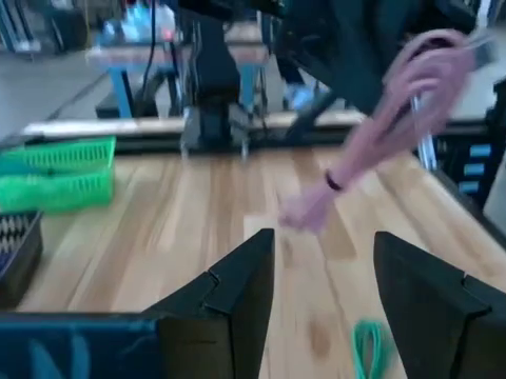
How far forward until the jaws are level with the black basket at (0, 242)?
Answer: 244 millimetres.
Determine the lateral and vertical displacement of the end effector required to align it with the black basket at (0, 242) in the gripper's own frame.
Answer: Left: 348 millimetres; down: 129 millimetres.
